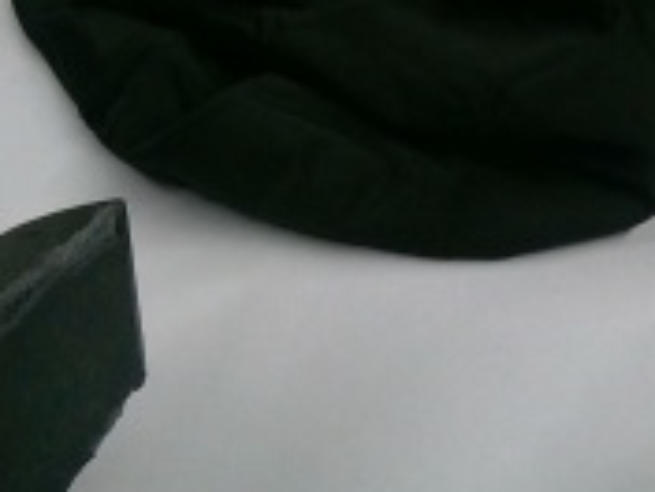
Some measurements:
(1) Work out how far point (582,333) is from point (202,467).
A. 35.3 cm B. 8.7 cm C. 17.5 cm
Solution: B
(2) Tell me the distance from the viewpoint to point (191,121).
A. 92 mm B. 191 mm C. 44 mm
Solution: B
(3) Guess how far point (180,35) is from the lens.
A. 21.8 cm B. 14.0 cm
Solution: A
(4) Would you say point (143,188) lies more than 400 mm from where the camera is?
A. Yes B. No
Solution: B
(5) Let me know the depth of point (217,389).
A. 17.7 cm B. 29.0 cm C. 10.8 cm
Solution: A
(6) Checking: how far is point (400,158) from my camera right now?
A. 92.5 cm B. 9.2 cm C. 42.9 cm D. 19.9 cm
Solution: D
